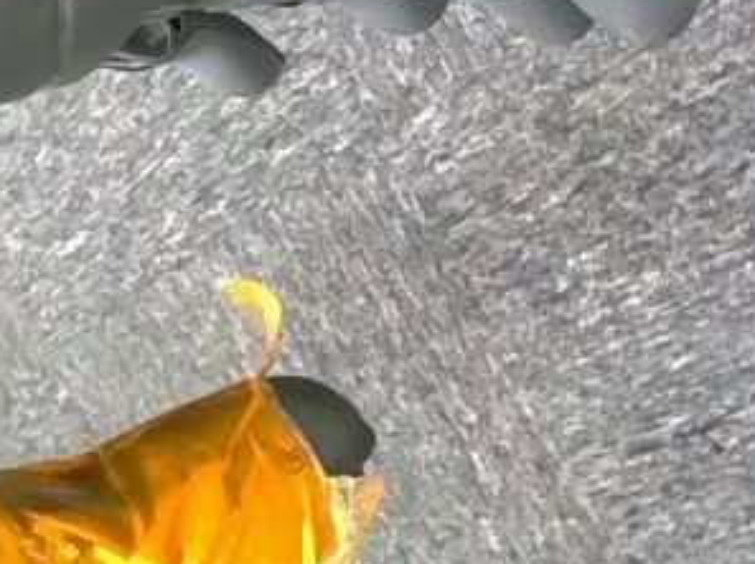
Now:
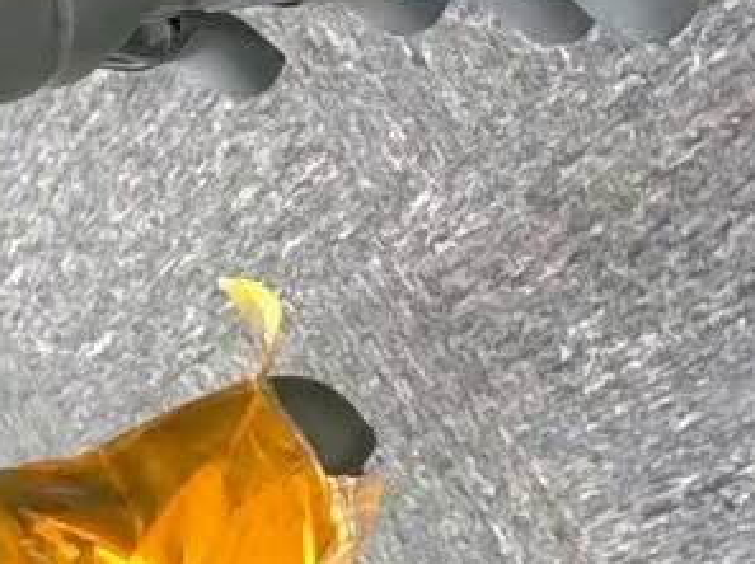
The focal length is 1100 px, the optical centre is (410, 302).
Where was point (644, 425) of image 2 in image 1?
[637, 363]
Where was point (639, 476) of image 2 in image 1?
[627, 413]
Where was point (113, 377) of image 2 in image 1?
[84, 278]
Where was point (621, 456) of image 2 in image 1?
[611, 392]
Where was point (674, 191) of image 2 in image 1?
[692, 127]
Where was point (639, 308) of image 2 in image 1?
[643, 244]
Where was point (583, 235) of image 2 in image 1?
[592, 165]
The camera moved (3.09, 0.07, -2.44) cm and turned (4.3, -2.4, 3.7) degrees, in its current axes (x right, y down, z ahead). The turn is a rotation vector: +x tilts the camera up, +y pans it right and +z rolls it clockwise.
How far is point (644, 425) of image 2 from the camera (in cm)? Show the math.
In image 1: (637, 363)
Lens distortion: small
Without the rotation = (637, 363) rotated by (-4.3, 2.4, -3.7) degrees = (693, 431)
Disparity in x = 693 - 644 = 49 px
Pixels from centre = 693 - 410 = 283 px
Depth = (focal length * move right - pixels from centre * move ahead) / disparity = (1100 * 3.09 - 283 * (-2.44)) / 49 = (3399 - (-690.52)) / 49 = 4089.52 / 49 = 83.5 cm
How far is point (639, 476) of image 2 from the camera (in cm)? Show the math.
In image 1: (627, 413)
Lens distortion: small
Without the rotation = (627, 413) rotated by (-4.3, 2.4, -3.7) degrees = (687, 482)
Disparity in x = 687 - 639 = 48 px
Pixels from centre = 687 - 410 = 277 px
Depth = (focal length * move right - pixels from centre * move ahead) / disparity = (1100 * 3.09 - 277 * (-2.44)) / 48 = (3399 - (-675.88)) / 48 = 4074.88 / 48 = 84.9 cm
